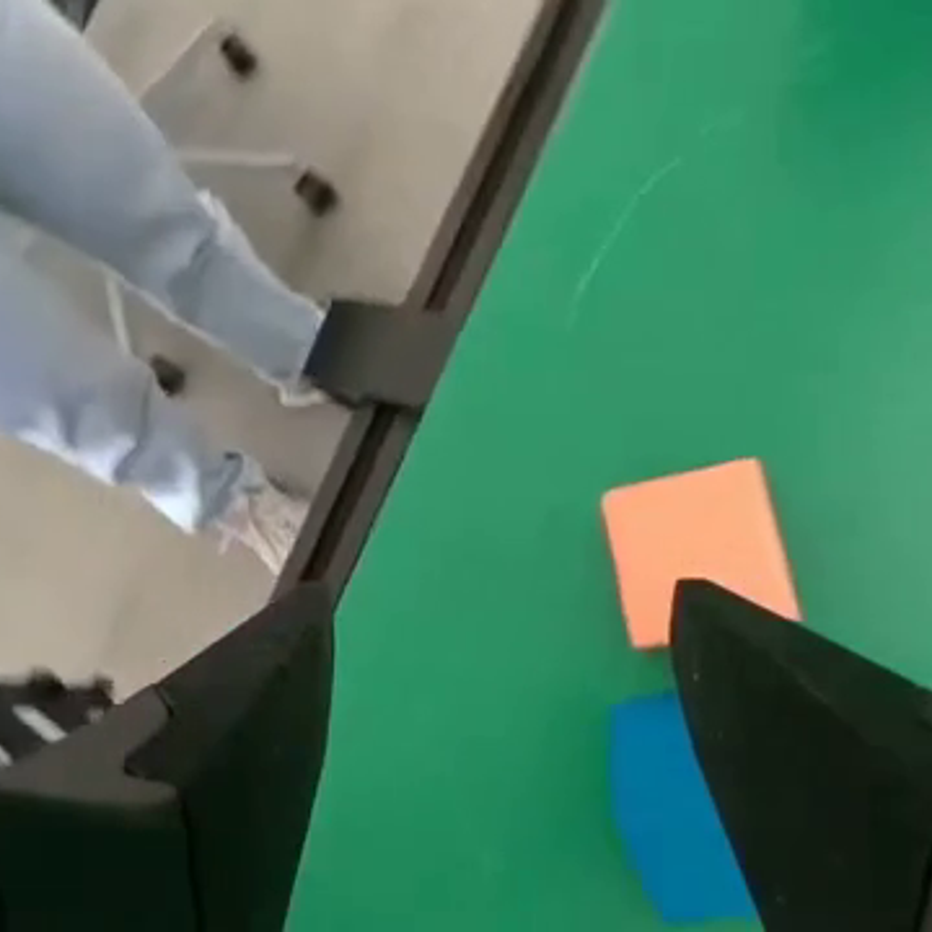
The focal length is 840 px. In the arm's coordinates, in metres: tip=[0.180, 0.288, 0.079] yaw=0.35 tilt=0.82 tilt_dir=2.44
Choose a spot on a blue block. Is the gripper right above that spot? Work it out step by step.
Blue block: at (669, 772)
Going straight down, the gripper lands at: (641, 667)
Error right in the image ≈ 0.007 m
Error up in the image ≈ -0.021 m
Image right, in the arm's axes = (cos(yaw), sin(yaw)) = (cos(0.35), sin(0.35)) = (0.939, 0.343)
Image up, in the arm's axes = (-sin(yaw), cos(yaw)) = (-0.343, 0.939)
Move = error right · image right + error up · image up = 0.007 · (0.939, 0.343) + (-0.021) · (-0.343, 0.939) = (0.014, -0.017) m
Target = tip + move = (0.180, 0.288) + (0.014, -0.017) = (0.194, 0.271) m
Length of the move = √(0.014² + (-0.017)²) = 0.022 m
Lined up (within 0.02 m)? 0.022 ≥ 0.02, so no
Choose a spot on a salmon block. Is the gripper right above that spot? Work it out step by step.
Salmon block: at (700, 550)
Going straight down, the gripper lands at: (641, 667)
Error right in the image ≈ 0.017 m
Error up in the image ≈ 0.019 m
Image right, in the arm's axes = (cos(yaw), sin(yaw)) = (cos(0.35), sin(0.35)) = (0.939, 0.343)
Image up, in the arm's axes = (-sin(yaw), cos(yaw)) = (-0.343, 0.939)
Move = error right · image right + error up · image up = 0.017 · (0.939, 0.343) + 0.019 · (-0.343, 0.939) = (0.009, 0.024) m
Target = tip + move = (0.180, 0.288) + (0.009, 0.024) = (0.189, 0.312) m
Length of the move = √(0.009² + 0.024²) = 0.026 m
Lined up (within 0.02 m)? 0.026 ≥ 0.02, so no
